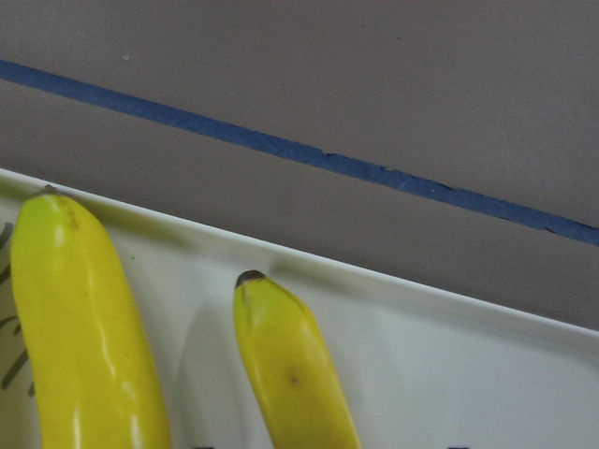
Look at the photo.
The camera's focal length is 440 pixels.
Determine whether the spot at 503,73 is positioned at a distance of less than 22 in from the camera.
yes

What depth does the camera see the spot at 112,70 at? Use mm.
216 mm

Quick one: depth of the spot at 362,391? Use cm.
18.8 cm

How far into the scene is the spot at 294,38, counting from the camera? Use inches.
9.1 in

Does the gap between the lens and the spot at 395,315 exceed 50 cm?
no

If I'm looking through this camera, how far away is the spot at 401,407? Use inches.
7.4 in

